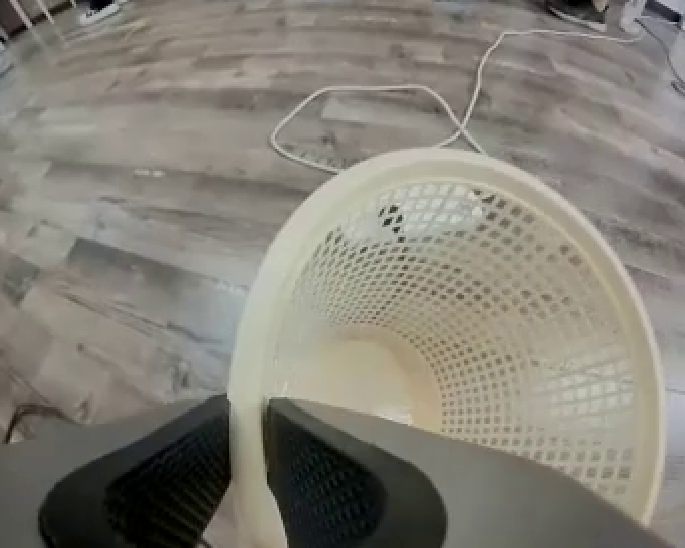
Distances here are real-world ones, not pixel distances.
What distance separates the spot at pixel (x=523, y=133) from the spot at pixel (x=432, y=133)? Tell me briefly. -> About 20.3 cm, straight-line.
Farther one, the spot at pixel (x=11, y=316) or the spot at pixel (x=467, y=1)? Tell me briefly. -> The spot at pixel (x=467, y=1) is further away.
closer to camera: the spot at pixel (x=318, y=31) or the spot at pixel (x=181, y=229)? Tell me briefly. -> The spot at pixel (x=181, y=229) is the nearer one.
How far away does the spot at pixel (x=117, y=137) sit from the point where this was shot? Tell me briefly. -> Maybe 58.5 cm.
Range to the spot at pixel (x=432, y=133)? Tell me briefly. -> Roughly 57.4 cm from the viewpoint.
The spot at pixel (x=523, y=133) is how far from the camera? Tell me briefly. -> I'd say 58.5 cm.
